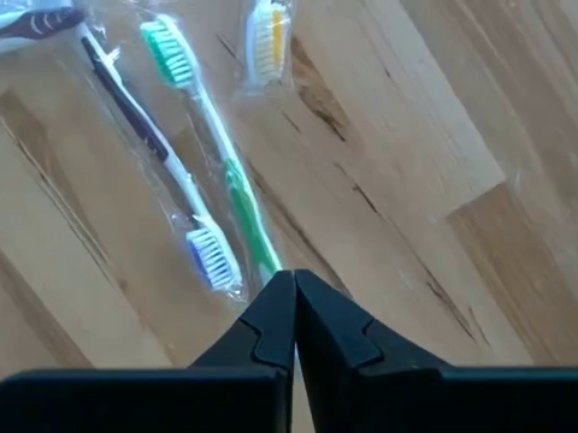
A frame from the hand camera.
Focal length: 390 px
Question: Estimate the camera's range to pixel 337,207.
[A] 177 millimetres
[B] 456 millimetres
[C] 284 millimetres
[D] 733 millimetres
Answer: A

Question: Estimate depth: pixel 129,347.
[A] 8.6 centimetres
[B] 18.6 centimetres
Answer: B

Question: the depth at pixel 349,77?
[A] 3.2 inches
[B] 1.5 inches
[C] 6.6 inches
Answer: C

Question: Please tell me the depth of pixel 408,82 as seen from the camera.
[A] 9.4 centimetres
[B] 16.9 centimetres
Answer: B

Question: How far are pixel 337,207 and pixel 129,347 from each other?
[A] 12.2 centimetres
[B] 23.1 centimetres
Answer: A

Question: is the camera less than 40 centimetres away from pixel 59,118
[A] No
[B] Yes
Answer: B

